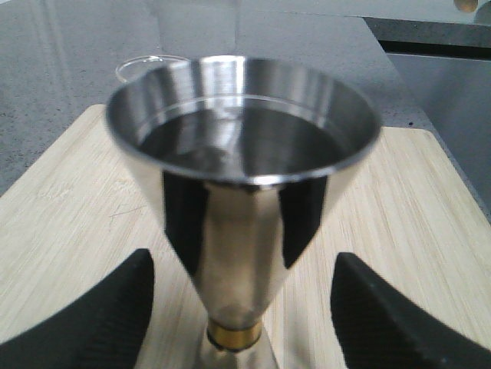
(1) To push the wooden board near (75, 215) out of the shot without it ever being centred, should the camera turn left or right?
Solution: Right
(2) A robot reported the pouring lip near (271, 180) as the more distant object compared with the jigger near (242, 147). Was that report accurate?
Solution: No
